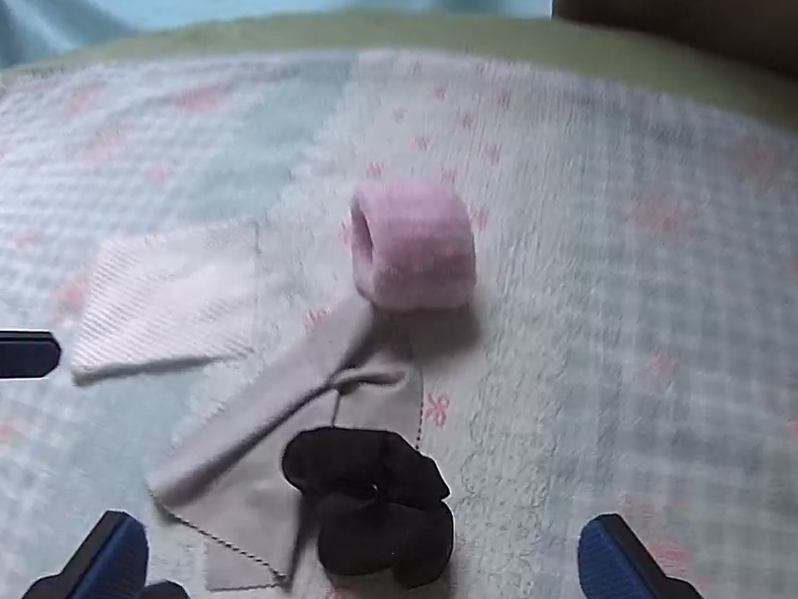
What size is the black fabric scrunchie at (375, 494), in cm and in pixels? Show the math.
Actual size ≈ 5.2 cm
Opposite edges: (309, 502), (451, 513)
Size in the image = √((451 - 309)² + (513 - 502)²) = 142 px
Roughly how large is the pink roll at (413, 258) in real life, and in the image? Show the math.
Actual size ≈ 6.1 cm
Opposite edges: (410, 182), (416, 310)
Size in the image = √((416 - 410)² + (310 - 182)²) = 128 px
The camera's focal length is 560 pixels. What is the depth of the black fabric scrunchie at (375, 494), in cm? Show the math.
Distance from the camera = focal length × actual size / size in the image = 560 × 5.2 / 142 = 20.5 cm
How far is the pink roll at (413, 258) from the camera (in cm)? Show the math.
Distance from the camera = focal length × actual size / size in the image = 560 × 6.1 / 128 = 26.7 cm
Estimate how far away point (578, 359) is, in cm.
25.4
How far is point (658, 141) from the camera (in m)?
0.324
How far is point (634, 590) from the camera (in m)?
0.087
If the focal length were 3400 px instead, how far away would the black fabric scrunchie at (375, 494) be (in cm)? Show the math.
Distance from the camera = focal length × actual size / size in the image = 3400 × 5.2 / 142 = 124.5 cm
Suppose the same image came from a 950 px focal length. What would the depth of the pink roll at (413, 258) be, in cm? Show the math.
Distance from the camera = focal length × actual size / size in the image = 950 × 6.1 / 128 = 45.3 cm
